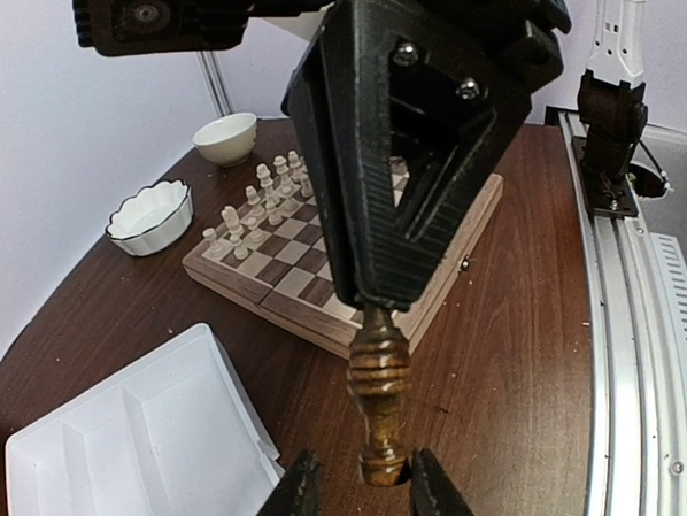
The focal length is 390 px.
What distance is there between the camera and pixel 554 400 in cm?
25.9

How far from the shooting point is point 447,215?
3.87 inches

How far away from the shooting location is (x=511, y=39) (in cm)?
9.4

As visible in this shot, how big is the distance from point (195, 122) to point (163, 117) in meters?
0.094

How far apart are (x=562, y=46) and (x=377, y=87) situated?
64.7 cm

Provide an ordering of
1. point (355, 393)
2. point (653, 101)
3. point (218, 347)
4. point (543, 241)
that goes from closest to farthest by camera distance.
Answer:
point (355, 393) < point (218, 347) < point (543, 241) < point (653, 101)

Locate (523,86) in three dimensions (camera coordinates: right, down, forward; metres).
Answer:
(0.057, -0.055, 0.107)

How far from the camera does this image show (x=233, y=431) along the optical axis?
291 mm

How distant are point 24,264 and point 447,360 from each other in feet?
2.005

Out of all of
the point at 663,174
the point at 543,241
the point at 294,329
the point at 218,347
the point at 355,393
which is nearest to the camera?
the point at 355,393

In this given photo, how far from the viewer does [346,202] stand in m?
0.095

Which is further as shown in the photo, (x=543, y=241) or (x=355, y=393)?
(x=543, y=241)

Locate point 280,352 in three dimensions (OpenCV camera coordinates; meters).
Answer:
(-0.058, 0.086, 0.346)

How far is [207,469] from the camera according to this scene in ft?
0.878

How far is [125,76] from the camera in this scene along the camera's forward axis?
595mm

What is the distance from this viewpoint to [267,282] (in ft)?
1.243

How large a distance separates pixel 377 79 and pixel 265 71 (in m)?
0.790

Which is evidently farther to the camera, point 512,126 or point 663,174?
point 663,174

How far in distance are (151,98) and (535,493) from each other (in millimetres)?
837

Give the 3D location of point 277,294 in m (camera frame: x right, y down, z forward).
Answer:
(-0.063, 0.035, 0.364)

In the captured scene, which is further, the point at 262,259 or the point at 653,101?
the point at 653,101

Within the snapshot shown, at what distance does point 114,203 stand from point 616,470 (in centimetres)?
78.9

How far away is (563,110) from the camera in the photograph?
1.965 ft
